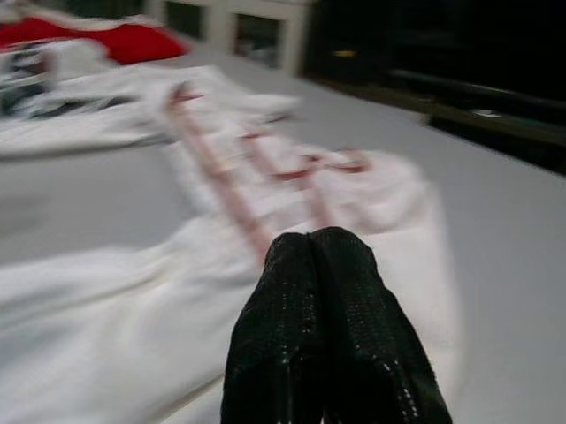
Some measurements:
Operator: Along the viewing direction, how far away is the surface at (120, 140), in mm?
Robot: 395 mm
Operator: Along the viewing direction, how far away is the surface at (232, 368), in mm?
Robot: 61 mm
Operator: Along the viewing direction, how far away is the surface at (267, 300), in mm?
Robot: 67 mm
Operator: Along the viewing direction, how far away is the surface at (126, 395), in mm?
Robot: 155 mm
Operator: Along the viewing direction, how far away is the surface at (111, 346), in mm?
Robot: 174 mm
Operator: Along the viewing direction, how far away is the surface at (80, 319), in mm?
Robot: 185 mm
